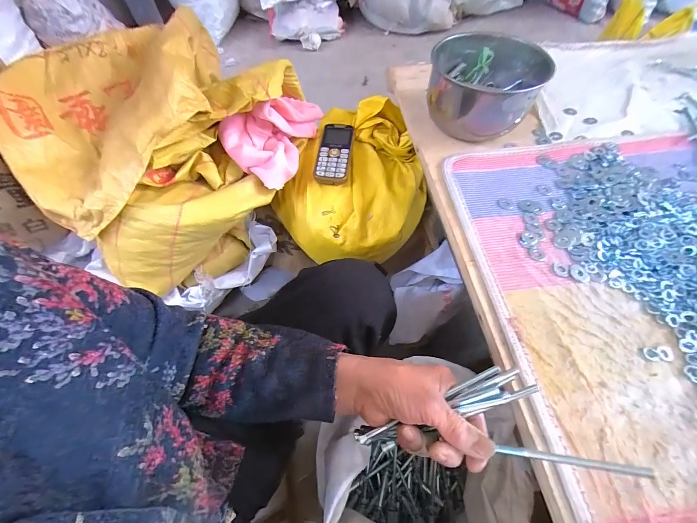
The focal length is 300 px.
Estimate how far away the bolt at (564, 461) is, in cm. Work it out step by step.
Edges: (495, 449), (654, 474)
Actual size ≈ 12.3 cm
Apparent size = √((654 - 495)² + (474 - 449)²) = 161 px
Depth = focal length × actual size / apparent size = 300 × 12.3 / 161 = 22.9 cm
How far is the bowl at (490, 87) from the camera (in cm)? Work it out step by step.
Edges: (430, 75), (554, 75)
Actual size ≈ 20.1 cm
Apparent size = 554 - 430 = 124 px
Depth = focal length × actual size / apparent size = 300 × 20.1 / 124 = 48.6 cm
